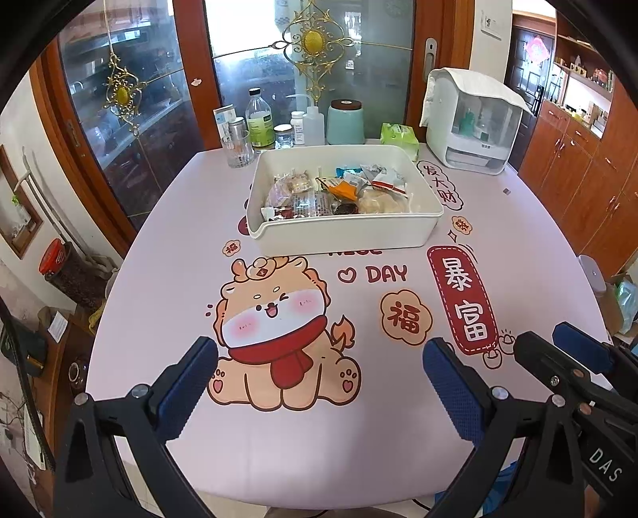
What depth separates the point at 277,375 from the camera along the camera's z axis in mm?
299

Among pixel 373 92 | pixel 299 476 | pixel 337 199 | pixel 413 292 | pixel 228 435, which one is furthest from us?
pixel 373 92

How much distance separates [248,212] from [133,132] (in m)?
0.806

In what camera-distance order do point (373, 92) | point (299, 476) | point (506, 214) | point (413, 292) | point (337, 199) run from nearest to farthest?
point (299, 476) → point (413, 292) → point (337, 199) → point (506, 214) → point (373, 92)

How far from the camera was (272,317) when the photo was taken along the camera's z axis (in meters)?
0.350

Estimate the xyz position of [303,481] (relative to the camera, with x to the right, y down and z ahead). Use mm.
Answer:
(-16, 253, 213)

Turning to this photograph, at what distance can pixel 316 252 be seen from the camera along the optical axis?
0.412m

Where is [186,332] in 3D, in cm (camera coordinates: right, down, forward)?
(-20.3, 9.7, 33.5)

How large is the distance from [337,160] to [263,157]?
165mm

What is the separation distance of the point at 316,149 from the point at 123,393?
60.1cm

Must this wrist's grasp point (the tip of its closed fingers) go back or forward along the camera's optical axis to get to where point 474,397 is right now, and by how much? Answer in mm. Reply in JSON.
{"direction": "back", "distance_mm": 68}

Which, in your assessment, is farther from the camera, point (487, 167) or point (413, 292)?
point (487, 167)

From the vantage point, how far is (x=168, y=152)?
0.841 meters

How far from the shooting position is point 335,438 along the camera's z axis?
247 millimetres

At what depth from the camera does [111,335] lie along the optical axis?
1.066ft

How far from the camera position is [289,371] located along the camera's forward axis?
0.302m

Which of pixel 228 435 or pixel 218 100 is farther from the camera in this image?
pixel 218 100

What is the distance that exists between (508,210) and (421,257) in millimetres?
359

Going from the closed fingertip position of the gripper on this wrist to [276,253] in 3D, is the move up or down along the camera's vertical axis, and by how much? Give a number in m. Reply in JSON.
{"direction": "up", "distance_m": 0.063}

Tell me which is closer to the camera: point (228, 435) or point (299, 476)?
point (299, 476)

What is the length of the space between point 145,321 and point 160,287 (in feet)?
0.240

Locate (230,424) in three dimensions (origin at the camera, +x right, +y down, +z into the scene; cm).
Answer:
(-11.2, 20.0, 25.6)

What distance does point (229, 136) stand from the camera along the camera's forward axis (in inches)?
24.64

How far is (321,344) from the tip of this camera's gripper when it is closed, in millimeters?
204

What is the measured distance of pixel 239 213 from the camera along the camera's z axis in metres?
0.495

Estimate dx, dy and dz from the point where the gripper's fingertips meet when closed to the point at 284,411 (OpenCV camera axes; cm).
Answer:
(-4.2, 14.2, 14.0)

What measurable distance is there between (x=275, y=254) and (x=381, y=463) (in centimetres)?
35.1
